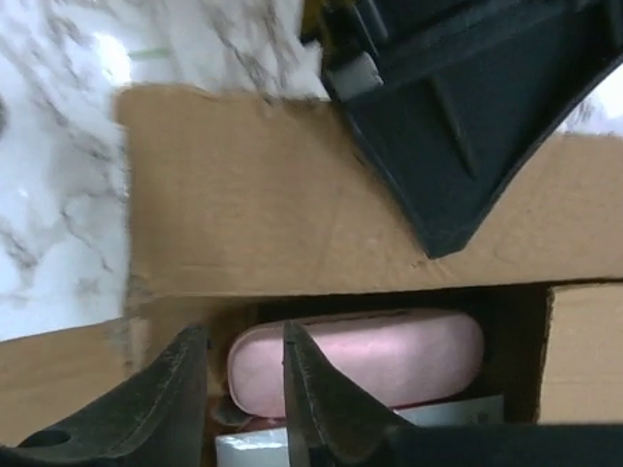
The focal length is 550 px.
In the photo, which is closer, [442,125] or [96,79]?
[442,125]

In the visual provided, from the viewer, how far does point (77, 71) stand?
13.94 inches

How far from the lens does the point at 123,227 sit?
362 mm

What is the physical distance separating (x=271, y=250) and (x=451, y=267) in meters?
0.068

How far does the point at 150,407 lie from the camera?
0.085 m

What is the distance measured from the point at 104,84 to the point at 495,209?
0.277 m

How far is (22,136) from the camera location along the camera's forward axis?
343 millimetres

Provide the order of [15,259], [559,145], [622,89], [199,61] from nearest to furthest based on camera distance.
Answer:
1. [559,145]
2. [15,259]
3. [199,61]
4. [622,89]

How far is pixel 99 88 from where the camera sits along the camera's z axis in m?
0.358

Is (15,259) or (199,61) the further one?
(199,61)

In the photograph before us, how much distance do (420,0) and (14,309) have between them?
0.329 m

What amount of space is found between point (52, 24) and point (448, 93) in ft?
1.006

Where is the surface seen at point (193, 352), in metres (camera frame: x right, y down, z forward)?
(-0.027, 0.027, 0.120)

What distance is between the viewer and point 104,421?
0.079 metres

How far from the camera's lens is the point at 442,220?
178 millimetres

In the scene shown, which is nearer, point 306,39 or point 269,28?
point 306,39

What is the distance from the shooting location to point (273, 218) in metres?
0.177

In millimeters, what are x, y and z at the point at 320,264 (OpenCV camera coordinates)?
(3, 11, 192)

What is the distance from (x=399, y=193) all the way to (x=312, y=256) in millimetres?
39

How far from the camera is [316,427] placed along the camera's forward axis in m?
0.079

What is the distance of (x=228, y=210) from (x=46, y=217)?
0.229m

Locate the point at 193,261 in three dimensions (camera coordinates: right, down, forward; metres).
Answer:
(-0.039, 0.010, 0.180)

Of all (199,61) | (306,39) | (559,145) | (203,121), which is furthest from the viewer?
(199,61)
